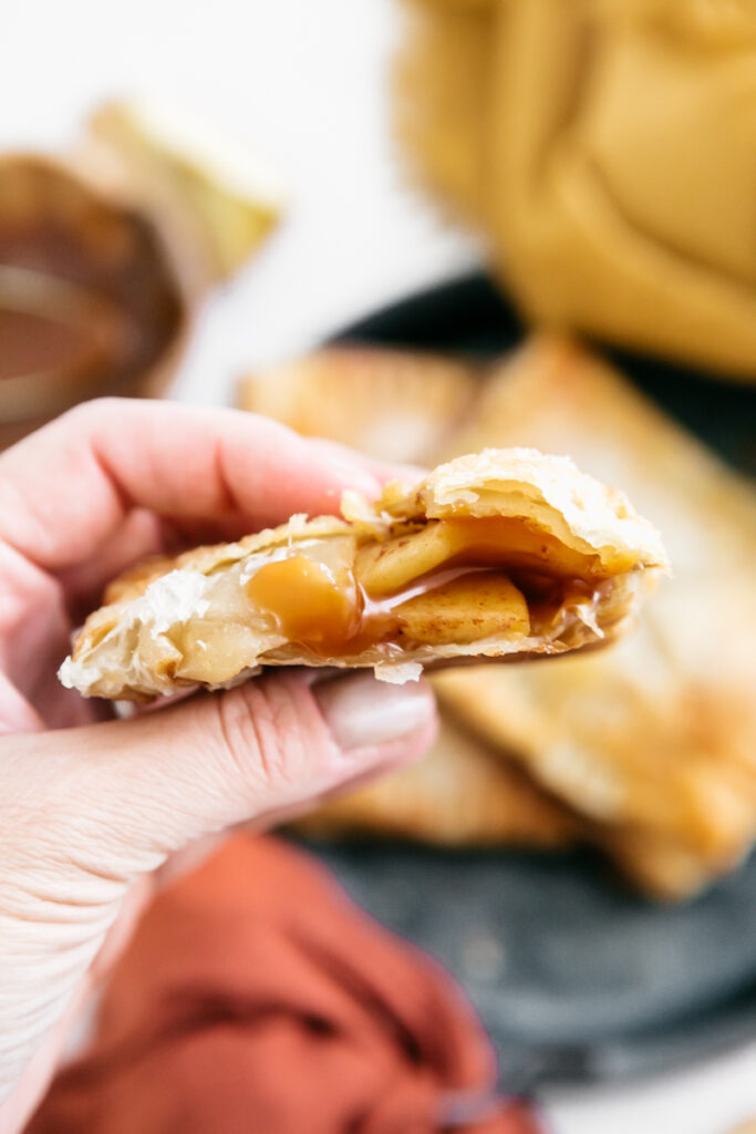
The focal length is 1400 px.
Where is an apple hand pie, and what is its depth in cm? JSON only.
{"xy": [386, 585], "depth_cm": 21.5}
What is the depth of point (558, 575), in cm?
21.9
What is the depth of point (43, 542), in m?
0.267
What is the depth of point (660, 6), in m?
0.310
